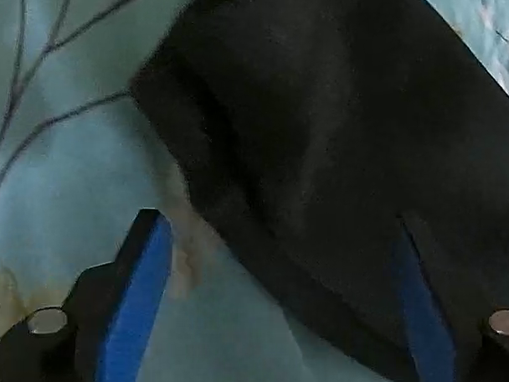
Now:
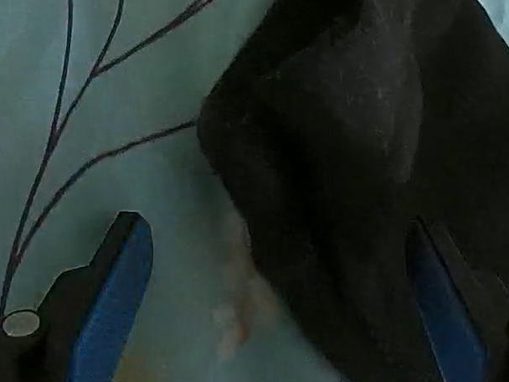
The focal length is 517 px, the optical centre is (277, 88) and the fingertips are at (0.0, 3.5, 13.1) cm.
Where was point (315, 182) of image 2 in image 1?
[241, 130]
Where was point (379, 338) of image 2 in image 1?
[317, 274]
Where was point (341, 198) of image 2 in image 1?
[266, 143]
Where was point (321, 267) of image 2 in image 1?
[255, 208]
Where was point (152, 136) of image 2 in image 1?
[97, 102]
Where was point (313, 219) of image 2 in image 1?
[243, 165]
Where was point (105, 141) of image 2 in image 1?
[56, 108]
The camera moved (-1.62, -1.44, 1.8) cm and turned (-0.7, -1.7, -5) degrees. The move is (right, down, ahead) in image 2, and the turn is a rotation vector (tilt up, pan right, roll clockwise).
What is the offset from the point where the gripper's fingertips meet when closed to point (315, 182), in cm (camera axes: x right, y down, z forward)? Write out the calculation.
Same point in image 1: (241, 130)
Lens distortion: small
With the camera's turn undone = (241, 130) rotated by (0.7, 1.7, 5) degrees = (253, 121)
Parallax in x = 253 − 315 = -62 px
Pixels from centre = 253 − 277 = -24 px
Depth = (focal length × move right − pixels from centre × move ahead) / parallax = (517 × (-1.62) − (-24) × 1.8) / (-62) = (-837.54 − (-43.2)) / (-62) = -794.34 / (-62) = 12.8 cm
Right of the camera = (x − centre x) × depth / focal length = (315 − 277) × 12.8 / 517 = 0.9 cm
Down from the camera = (y − centre y) × depth / focal length = (182 − 88) × 12.8 / 517 = 2.3 cm
Offset = (right, down, depth) − fingertips = (0.9, 2.3, 12.8) − (0.0, 3.5, 13.1) = (0.9, -1.2, -0.3) cm
Between the fingers? maybe
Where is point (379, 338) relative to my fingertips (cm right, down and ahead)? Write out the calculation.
Same point in image 1: (317, 274)
Lens distortion: too large to triangulate
Depth by eye ≈ 12.8 cm
Right of the camera ≈ 2.8 cm
Down from the camera ≈ 6.8 cm
Offset = (right, down, depth) − fingertips = (2.8, 6.8, 12.8) − (0.0, 3.5, 13.1) = (2.8, 3.3, -0.3) cm
Between the fingers? no
